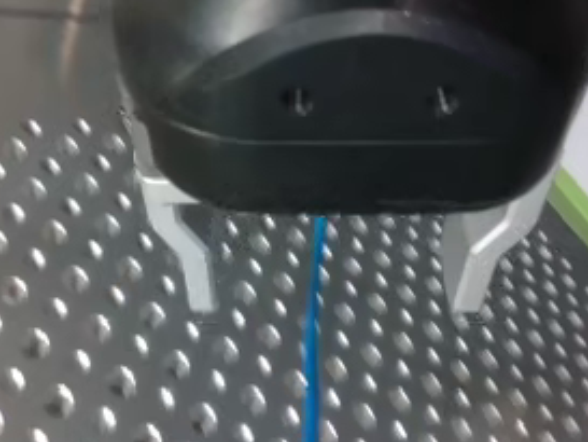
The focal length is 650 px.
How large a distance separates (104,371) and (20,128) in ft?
0.352

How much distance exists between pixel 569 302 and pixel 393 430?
0.160m

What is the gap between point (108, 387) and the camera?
0.659 feet

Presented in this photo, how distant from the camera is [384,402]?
0.247m

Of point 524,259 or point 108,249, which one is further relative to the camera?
point 524,259

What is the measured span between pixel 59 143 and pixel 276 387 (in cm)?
12.7

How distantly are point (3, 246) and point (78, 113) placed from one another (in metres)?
0.078

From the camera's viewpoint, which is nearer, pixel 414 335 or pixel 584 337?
pixel 414 335

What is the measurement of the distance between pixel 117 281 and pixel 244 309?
0.048 meters

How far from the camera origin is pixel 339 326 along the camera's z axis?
26.2cm

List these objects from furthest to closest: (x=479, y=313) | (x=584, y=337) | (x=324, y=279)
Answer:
(x=584, y=337), (x=479, y=313), (x=324, y=279)

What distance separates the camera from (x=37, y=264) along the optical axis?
0.715 feet

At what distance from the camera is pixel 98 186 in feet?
0.827

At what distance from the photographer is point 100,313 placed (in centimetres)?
21.6

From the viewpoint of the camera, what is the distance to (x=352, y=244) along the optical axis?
11.79 inches

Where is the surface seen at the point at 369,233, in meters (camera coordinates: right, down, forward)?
(0.036, 0.006, 0.311)

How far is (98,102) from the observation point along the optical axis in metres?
0.283

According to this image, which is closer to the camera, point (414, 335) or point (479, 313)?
point (414, 335)

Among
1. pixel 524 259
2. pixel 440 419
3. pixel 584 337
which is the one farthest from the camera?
pixel 524 259

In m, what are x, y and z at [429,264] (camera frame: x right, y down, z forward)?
(0.066, 0.021, 0.317)

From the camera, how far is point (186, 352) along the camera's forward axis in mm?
222

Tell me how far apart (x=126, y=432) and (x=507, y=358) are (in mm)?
180

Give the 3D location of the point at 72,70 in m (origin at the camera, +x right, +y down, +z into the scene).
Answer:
(-0.097, -0.066, 0.289)
